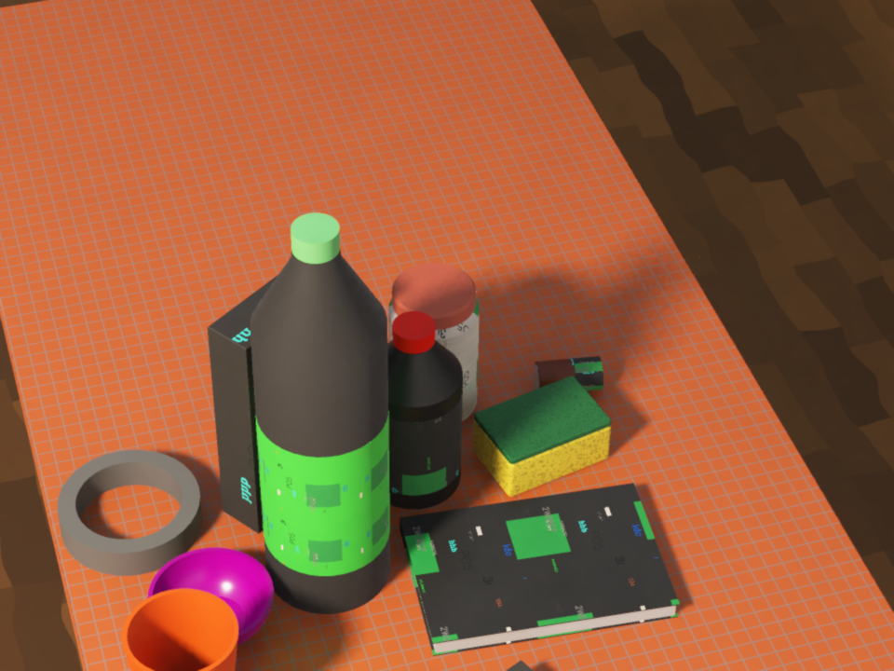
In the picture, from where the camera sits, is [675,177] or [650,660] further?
[675,177]

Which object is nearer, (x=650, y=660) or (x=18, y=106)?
(x=650, y=660)

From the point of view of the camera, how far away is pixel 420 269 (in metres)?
1.63

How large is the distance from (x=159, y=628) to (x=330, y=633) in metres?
0.14

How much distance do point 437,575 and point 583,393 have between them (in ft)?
0.63

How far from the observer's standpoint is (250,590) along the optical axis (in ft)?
5.04

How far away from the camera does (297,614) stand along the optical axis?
153.7 cm

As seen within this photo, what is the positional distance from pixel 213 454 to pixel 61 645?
2.840ft

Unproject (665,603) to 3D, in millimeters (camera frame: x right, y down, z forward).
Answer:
(151, 185, 1529)

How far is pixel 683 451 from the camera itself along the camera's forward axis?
1.66 meters

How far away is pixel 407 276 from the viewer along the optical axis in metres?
1.62

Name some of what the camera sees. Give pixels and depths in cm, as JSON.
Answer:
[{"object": "sponge", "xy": [541, 435], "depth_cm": 161.2}]

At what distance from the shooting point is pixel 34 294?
1784mm

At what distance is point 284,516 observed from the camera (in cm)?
148.2

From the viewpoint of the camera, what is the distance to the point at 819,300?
2880mm

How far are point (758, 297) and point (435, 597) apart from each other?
1433mm

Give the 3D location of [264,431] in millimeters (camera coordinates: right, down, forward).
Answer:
(-120, 63, 1446)

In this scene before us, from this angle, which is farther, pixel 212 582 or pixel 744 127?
pixel 744 127
